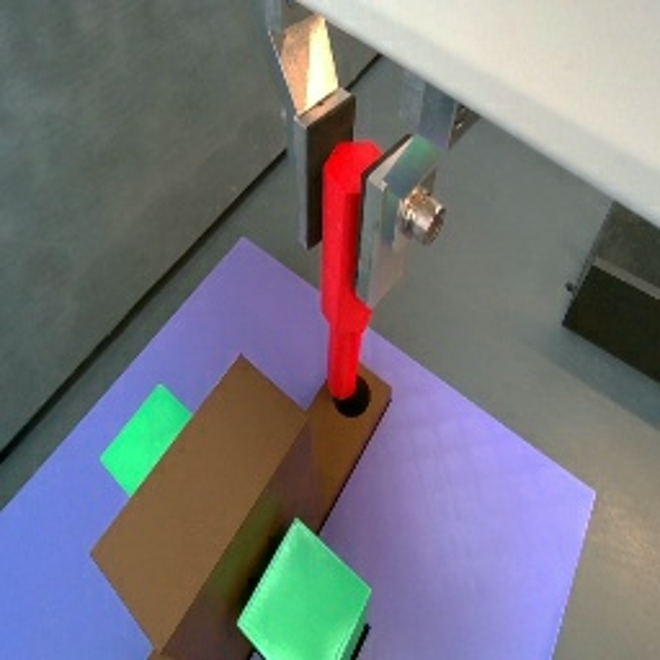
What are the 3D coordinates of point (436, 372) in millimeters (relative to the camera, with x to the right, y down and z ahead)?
(81, 21, 284)

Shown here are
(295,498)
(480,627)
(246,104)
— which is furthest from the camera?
(246,104)

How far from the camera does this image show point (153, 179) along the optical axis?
0.33 m

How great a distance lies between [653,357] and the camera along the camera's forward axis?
0.26 metres

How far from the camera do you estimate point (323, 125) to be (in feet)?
0.44

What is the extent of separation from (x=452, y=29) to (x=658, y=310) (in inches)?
10.31

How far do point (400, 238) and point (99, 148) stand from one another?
276mm

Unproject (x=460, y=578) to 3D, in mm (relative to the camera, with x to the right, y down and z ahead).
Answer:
(60, 80, 174)

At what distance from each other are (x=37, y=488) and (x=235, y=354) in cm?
11.1

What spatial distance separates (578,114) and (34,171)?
332 mm

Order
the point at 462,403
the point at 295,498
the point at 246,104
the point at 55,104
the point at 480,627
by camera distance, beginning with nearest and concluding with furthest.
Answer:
the point at 295,498, the point at 480,627, the point at 462,403, the point at 55,104, the point at 246,104

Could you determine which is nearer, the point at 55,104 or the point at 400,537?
the point at 400,537

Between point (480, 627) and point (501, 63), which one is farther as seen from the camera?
point (480, 627)

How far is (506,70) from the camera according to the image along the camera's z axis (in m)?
0.06

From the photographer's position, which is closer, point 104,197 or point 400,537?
point 400,537

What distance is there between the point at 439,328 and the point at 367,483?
0.14 meters

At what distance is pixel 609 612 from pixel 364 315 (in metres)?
0.18

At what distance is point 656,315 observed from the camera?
249mm

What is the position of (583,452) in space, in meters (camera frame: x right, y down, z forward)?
(0.165, 0.057, 0.252)

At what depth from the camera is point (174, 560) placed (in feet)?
0.35

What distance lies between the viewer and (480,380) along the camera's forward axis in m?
0.28

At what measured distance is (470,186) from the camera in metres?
0.37

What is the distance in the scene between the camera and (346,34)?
448 mm
